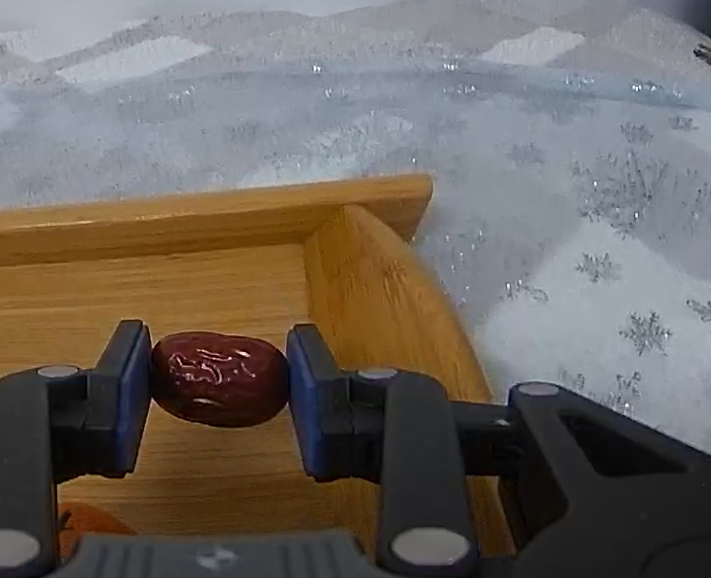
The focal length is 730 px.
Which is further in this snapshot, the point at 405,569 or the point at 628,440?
the point at 628,440

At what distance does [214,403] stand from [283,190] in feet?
0.41

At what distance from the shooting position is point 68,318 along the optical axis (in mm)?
215

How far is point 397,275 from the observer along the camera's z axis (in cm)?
19.3

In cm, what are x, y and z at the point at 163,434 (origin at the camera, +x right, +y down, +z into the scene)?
(-4.9, 3.9, 18.6)

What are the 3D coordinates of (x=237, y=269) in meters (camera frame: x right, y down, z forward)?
(-0.037, -0.006, 0.231)

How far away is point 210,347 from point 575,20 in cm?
39.7

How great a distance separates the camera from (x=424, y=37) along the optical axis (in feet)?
1.33

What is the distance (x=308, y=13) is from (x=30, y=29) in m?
0.20

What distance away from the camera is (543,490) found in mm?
80

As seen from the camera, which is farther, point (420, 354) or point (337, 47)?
point (337, 47)

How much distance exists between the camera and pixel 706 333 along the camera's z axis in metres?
0.22

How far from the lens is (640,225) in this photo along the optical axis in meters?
0.26

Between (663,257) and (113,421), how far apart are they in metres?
0.21

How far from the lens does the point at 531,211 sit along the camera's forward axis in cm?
27.1

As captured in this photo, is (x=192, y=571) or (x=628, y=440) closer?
(x=192, y=571)

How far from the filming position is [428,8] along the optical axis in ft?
1.51

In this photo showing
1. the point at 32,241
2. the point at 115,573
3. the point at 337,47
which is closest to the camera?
the point at 115,573

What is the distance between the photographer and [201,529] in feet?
0.55

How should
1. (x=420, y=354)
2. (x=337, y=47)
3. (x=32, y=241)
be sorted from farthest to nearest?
(x=337, y=47) → (x=32, y=241) → (x=420, y=354)

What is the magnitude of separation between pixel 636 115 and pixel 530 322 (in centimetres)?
15.6

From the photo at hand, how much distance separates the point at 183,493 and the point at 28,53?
36.5 cm

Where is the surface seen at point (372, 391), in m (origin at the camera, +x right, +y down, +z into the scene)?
(0.003, 0.015, 0.105)
